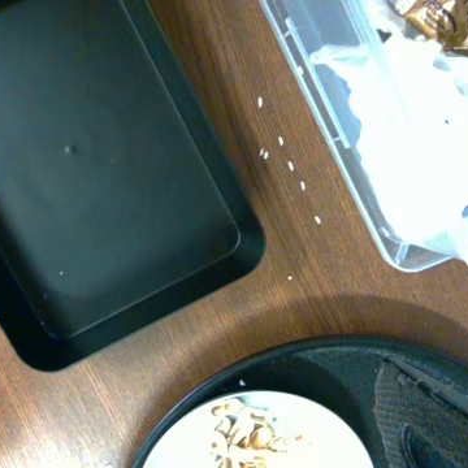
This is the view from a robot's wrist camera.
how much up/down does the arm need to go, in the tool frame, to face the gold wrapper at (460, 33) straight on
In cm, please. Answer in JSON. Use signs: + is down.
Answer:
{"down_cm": -7.1}
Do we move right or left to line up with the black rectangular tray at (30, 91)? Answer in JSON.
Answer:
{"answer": "left"}
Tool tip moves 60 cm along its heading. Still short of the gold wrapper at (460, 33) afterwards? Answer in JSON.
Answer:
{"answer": false}
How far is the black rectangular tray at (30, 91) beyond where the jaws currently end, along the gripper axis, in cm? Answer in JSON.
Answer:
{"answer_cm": 25.2}
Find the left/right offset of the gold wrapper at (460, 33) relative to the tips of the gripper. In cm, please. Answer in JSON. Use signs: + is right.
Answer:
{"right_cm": 20.1}
